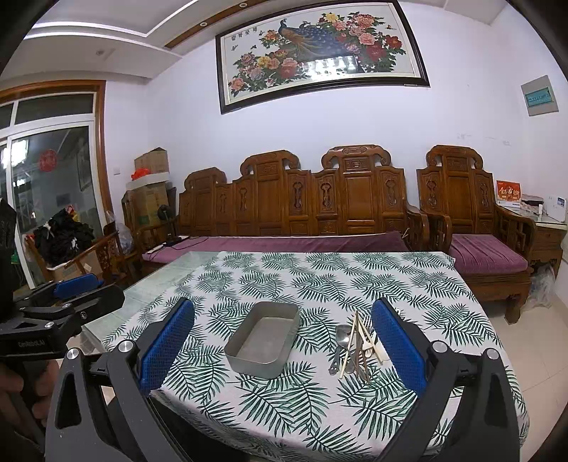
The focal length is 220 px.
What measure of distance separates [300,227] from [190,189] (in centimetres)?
123.2

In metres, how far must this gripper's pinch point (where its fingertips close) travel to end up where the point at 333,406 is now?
0.32

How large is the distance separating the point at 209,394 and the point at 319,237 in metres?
1.32

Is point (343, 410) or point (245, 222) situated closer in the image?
point (343, 410)

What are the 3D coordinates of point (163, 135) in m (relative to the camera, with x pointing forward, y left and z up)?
(2.075, 1.399, 1.214)

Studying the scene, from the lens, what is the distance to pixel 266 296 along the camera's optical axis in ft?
2.32

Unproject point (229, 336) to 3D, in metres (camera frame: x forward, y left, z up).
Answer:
(0.525, 0.139, -0.254)

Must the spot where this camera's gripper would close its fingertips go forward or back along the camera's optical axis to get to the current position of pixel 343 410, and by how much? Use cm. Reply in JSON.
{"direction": "forward", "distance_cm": 15.7}

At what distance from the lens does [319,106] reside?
4.822ft

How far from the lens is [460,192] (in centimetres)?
119.1

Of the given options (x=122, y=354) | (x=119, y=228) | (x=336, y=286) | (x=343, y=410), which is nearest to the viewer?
(x=122, y=354)

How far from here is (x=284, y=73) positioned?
1.45 meters

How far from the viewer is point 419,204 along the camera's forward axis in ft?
4.61

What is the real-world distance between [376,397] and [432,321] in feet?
0.90

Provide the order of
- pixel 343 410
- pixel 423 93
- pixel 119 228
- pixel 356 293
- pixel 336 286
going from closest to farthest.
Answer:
pixel 343 410
pixel 356 293
pixel 336 286
pixel 423 93
pixel 119 228

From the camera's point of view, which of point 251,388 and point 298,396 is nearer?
point 298,396

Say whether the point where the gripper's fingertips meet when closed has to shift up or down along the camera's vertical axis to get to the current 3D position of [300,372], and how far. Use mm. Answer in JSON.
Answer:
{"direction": "down", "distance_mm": 236}

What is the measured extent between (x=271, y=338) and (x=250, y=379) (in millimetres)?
132

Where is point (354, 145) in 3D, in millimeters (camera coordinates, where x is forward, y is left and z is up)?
(1472, -535, 705)

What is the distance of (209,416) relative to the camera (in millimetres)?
294

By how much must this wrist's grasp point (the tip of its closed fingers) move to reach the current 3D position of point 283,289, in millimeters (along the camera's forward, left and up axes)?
(602, 0, -133)

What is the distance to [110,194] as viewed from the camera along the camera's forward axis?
5.936 ft

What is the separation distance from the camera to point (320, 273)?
2.637ft

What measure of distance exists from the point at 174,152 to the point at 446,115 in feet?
8.68

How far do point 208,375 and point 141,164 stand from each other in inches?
96.46

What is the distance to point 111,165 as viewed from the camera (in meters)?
1.77

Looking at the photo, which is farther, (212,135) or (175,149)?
(175,149)
